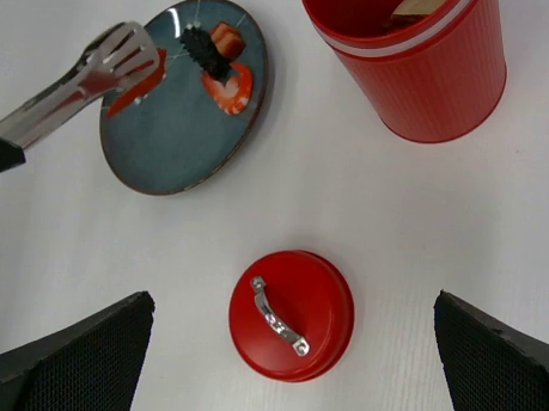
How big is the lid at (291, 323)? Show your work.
True span ≈ 10.3 cm
Opposite edges: (291, 251), (291, 380)
Span in the image = 380 - 251 = 129 px
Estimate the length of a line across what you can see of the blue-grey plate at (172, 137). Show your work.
True span ≈ 20.8 cm
Opposite edges: (134, 188), (239, 6)
Span in the image = √((239 - 134)² + (188 - 6)²) = 210 px
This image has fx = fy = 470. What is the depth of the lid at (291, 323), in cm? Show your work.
Distance = focal length · true span / span in the image = 470 · 10.3 / 129 = 37.5 cm
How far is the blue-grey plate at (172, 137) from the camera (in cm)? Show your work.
Distance = focal length · true span / span in the image = 470 · 20.8 / 210 = 46.6 cm
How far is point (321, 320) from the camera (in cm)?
36.3
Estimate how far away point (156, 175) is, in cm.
47.4
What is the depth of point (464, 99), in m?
0.315
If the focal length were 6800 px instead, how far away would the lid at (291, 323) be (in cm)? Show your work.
Distance = focal length · true span / span in the image = 6800 · 10.3 / 129 = 542.9 cm
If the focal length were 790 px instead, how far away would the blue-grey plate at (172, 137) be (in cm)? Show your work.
Distance = focal length · true span / span in the image = 790 · 20.8 / 210 = 78.2 cm
